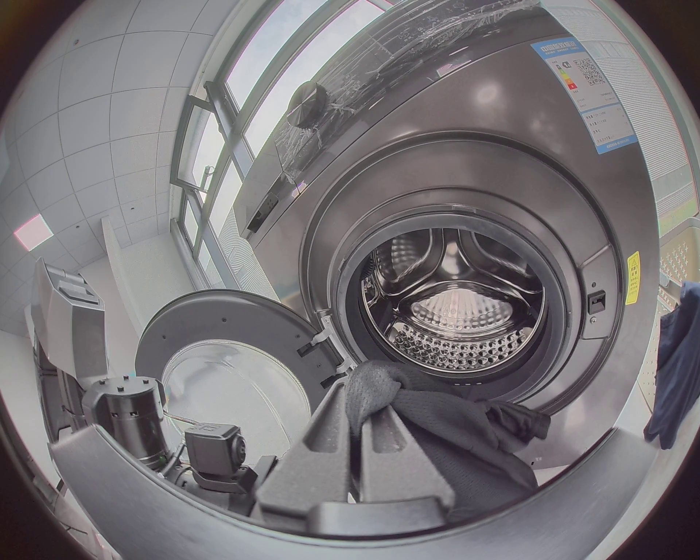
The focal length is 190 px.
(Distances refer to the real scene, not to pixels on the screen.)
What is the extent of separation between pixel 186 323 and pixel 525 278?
2.352 feet

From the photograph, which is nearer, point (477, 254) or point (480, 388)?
point (480, 388)

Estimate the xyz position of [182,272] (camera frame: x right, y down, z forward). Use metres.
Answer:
(-3.107, -0.124, 2.780)

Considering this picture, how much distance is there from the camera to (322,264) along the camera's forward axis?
292 millimetres

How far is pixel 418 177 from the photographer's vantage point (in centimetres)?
16.7

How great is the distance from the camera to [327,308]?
33.2 centimetres

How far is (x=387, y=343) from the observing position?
378mm

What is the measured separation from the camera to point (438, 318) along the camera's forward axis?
0.518m

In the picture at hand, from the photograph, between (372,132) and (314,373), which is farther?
(314,373)

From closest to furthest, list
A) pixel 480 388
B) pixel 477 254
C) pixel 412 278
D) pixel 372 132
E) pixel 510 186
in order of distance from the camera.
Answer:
1. pixel 510 186
2. pixel 372 132
3. pixel 480 388
4. pixel 477 254
5. pixel 412 278

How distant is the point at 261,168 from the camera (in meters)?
0.262

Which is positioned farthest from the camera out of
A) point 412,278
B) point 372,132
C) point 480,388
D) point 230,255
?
point 230,255

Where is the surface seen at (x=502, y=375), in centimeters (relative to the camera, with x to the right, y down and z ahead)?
(24.8, 15.6, 23.5)

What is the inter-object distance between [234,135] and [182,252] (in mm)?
2798

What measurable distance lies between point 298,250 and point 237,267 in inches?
95.05

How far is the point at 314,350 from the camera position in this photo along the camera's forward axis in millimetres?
314

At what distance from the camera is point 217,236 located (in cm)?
225.0

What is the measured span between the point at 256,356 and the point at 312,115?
1.169 feet

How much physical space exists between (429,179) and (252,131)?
177.8 cm

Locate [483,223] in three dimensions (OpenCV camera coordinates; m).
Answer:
(0.121, -0.051, 0.146)

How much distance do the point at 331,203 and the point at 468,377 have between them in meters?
0.370

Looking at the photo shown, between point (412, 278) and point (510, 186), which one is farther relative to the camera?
point (412, 278)

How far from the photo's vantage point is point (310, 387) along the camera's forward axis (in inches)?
12.23
